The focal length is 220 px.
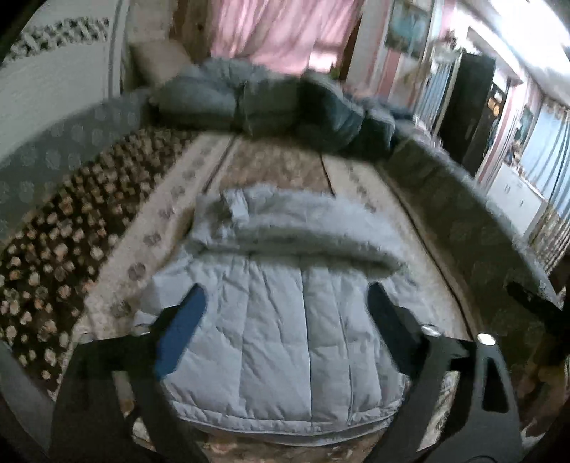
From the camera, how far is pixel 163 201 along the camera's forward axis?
1.905ft

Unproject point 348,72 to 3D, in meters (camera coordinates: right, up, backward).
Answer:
(0.592, 1.435, -1.597)

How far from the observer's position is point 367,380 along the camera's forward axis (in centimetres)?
26.7

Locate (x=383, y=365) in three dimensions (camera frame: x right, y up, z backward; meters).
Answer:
(0.166, -0.230, -0.288)

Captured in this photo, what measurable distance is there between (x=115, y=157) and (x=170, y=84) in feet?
1.90

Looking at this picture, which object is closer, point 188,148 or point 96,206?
point 96,206

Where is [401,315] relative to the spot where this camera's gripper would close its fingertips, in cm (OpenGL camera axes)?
(5.0, -0.2, 5.2)

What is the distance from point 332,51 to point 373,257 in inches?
81.60

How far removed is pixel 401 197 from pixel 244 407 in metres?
0.89

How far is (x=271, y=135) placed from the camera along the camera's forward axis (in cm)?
111.4

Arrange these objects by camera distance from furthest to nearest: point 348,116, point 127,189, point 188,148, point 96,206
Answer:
point 348,116 > point 188,148 > point 127,189 > point 96,206

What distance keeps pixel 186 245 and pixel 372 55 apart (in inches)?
86.35

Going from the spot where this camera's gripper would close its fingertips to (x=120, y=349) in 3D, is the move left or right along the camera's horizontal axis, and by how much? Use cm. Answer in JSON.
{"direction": "left", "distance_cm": 6.2}

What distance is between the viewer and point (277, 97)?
1.02m

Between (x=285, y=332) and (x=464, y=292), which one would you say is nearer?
(x=285, y=332)

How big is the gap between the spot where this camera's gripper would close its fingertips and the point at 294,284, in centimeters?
26.9

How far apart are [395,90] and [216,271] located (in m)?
2.30

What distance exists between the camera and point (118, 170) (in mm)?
660

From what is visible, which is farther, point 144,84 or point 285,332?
point 144,84

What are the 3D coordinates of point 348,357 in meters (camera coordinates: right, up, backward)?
(0.101, -0.205, -0.295)

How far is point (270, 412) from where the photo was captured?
0.22 metres

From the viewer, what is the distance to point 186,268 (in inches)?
14.70

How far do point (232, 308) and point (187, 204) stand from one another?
1.244 ft

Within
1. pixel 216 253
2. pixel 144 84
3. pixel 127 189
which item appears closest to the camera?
pixel 216 253

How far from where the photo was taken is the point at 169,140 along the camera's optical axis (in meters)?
0.91

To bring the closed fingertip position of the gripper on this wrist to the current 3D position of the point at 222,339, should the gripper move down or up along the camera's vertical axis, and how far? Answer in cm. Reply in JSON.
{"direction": "down", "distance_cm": 12.7}

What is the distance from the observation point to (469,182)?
0.62 metres
